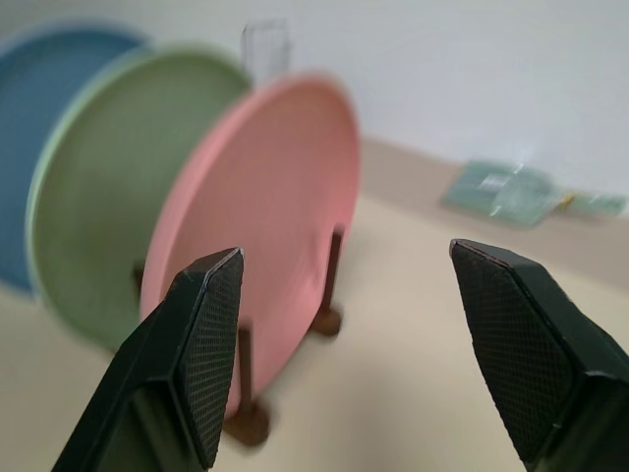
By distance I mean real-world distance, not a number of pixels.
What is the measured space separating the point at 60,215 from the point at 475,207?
1.406 feet

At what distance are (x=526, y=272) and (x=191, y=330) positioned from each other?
0.06m

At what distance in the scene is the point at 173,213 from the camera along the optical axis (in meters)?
0.12

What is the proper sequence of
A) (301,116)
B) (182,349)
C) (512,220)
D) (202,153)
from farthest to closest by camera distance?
(512,220), (301,116), (202,153), (182,349)

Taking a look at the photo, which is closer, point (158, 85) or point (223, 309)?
point (223, 309)

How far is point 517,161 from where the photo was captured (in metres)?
0.53

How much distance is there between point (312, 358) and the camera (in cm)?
28.3

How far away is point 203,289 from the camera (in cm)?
7.2

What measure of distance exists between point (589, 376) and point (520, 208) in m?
0.46

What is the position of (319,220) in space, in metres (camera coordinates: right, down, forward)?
(0.007, -0.010, 0.269)

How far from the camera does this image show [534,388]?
66 mm

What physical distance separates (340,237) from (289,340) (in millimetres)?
81

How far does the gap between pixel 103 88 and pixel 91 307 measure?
0.342 ft

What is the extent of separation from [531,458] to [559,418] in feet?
0.04

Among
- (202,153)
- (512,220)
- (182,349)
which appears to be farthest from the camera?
(512,220)

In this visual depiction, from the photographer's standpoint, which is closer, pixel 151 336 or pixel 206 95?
pixel 151 336

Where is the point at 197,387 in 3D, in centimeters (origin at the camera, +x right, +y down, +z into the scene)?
(-1.9, 2.6, 6.5)

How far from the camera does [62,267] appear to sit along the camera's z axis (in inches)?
6.85

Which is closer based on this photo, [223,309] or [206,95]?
[223,309]

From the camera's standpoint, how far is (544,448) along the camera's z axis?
0.210ft

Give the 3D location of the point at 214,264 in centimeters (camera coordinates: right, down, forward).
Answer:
(-2.0, 0.6, 8.4)

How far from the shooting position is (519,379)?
7.0 cm

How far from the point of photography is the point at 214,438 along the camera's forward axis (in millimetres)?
73
